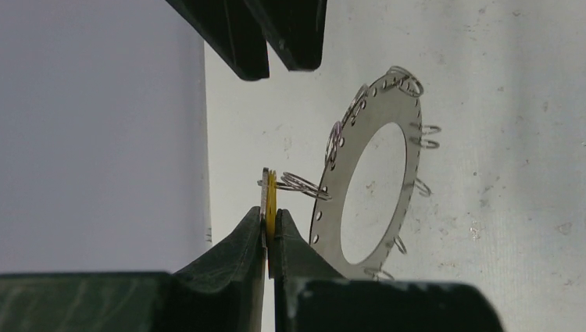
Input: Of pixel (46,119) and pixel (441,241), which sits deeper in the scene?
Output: Pixel (46,119)
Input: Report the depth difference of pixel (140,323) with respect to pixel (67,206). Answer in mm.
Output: -480 mm
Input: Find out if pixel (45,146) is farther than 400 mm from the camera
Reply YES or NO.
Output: YES
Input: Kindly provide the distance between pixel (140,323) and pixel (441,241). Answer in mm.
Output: 428 mm
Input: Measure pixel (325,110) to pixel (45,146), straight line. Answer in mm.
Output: 421 mm
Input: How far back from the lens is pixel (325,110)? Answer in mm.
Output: 507 mm
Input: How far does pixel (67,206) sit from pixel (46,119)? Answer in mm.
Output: 135 mm
